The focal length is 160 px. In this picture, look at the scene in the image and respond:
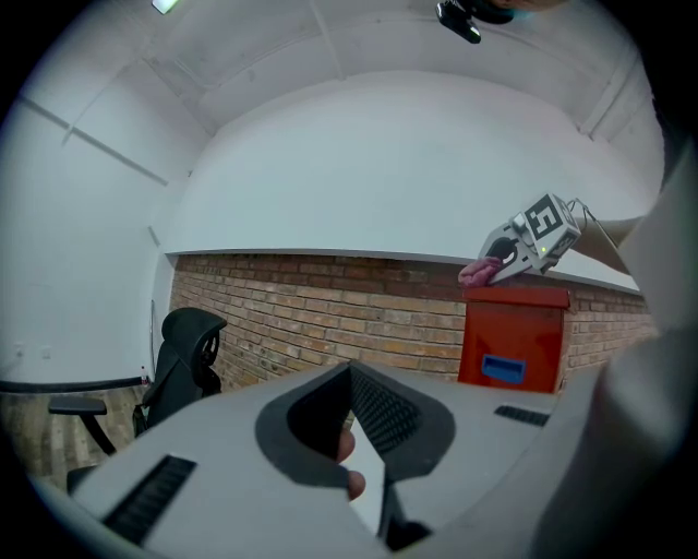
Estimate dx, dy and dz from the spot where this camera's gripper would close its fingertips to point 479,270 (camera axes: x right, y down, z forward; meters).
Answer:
(0.236, -0.071, 0.152)

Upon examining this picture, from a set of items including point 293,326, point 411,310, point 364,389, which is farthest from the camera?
point 293,326

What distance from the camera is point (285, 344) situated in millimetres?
758

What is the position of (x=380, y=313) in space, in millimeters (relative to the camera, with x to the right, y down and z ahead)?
(130, 145, 674)

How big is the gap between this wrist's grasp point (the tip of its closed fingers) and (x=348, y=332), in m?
0.610

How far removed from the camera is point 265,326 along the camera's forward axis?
805 millimetres

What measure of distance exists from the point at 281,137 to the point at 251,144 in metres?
0.347

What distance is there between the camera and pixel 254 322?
0.828 m

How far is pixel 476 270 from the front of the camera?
0.267 m

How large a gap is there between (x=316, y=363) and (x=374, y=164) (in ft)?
3.064

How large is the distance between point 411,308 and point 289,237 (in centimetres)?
60.2

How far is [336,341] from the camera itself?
2.294 feet

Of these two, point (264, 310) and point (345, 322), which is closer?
point (345, 322)

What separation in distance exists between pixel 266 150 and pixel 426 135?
100.3cm

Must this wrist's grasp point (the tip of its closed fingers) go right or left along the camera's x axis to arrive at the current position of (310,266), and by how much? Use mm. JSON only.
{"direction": "left", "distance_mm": 200}

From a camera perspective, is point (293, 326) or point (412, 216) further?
point (293, 326)

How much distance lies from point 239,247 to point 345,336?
0.708 m

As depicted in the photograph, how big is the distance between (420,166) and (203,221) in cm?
143.0

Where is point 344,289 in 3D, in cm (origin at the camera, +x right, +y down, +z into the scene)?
(-2.3, 4.7, 73.3)

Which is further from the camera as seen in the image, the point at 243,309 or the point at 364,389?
the point at 243,309

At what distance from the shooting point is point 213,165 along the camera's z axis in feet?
3.694

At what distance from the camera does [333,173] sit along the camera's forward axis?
27.00 inches

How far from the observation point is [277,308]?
0.805 m

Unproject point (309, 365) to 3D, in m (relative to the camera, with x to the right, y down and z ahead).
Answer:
(-0.187, 0.403, 0.709)

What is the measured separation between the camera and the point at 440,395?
0.195 feet

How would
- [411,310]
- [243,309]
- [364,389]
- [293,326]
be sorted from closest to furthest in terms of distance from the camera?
1. [364,389]
2. [411,310]
3. [293,326]
4. [243,309]

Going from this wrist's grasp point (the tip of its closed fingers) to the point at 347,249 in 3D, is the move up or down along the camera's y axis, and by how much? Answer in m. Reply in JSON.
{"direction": "up", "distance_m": 0.165}
